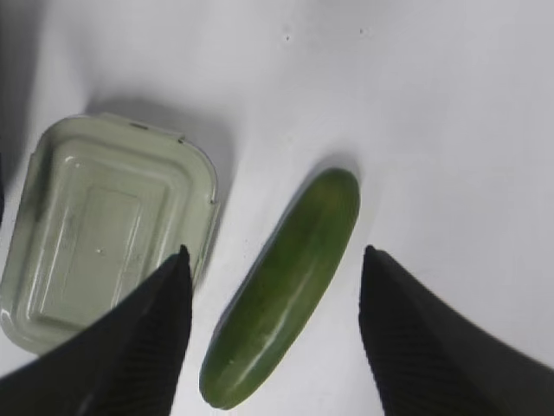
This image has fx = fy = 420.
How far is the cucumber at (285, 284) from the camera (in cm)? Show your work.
Physical span ≈ 5.0 cm
Opposite edges: (253, 265), (316, 303)
Span in pixels = √((316 − 253)² + (303 − 265)²) = 74 px
Depth = focal length × physical span ÷ span in pixels = 420 × 5.0 ÷ 74 = 28.4 cm
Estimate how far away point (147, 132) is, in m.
0.241
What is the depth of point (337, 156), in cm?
29.3
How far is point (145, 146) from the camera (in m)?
0.237
